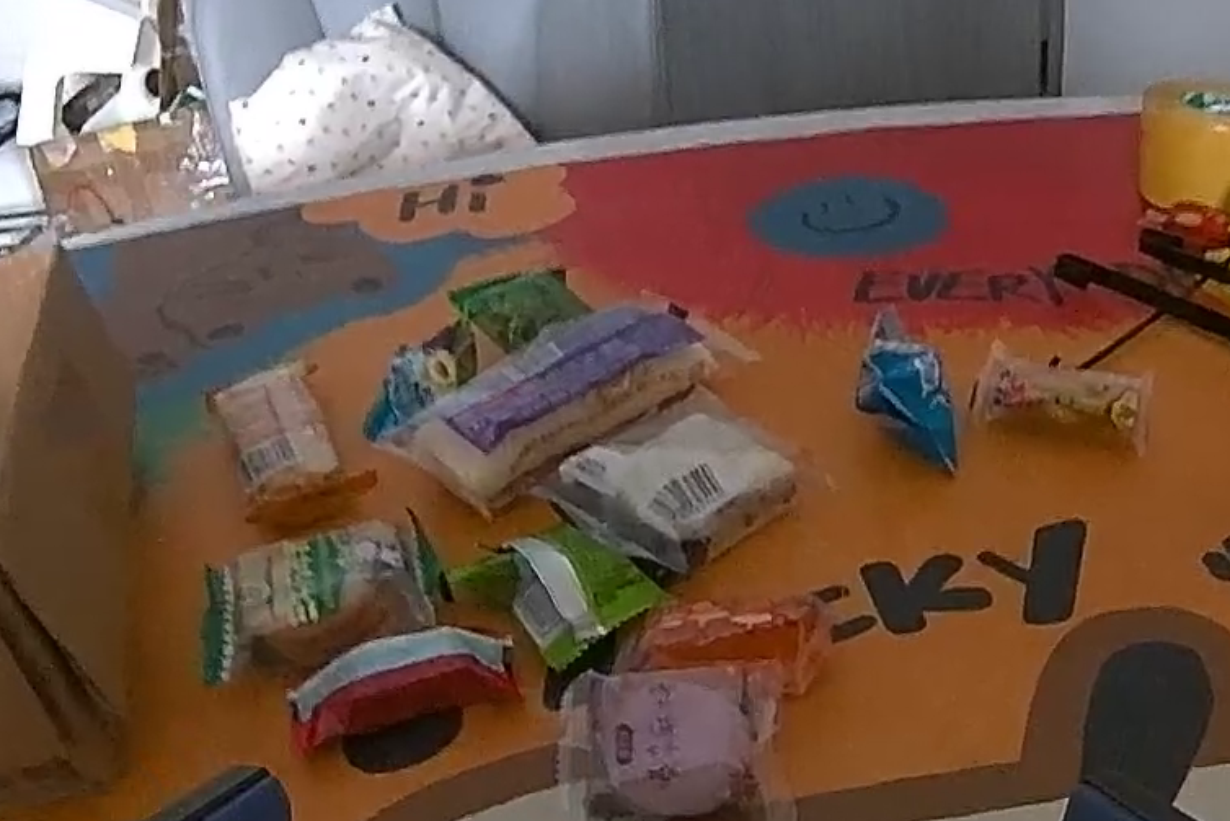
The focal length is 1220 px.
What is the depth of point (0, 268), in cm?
41.4
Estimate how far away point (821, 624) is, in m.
0.34
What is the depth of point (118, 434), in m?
0.43
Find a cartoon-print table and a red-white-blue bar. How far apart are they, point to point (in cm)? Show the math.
Cartoon-print table: at (960, 586), depth: about 37.4 cm
Red-white-blue bar: at (405, 684), depth: about 34.5 cm
Offset in the image plane: about 16.9 cm
Depth offset = 37.4 - 34.5 = 2.9 cm
Straight-line distance = sqrt(offset in the image plane^2 + depth offset^2) = sqrt(16.9^2 + 2.9^2) = 17.1 cm
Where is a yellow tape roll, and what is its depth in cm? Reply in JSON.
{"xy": [1216, 146], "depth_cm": 51.5}
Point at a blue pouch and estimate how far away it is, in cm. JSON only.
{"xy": [906, 390], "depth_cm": 41.1}
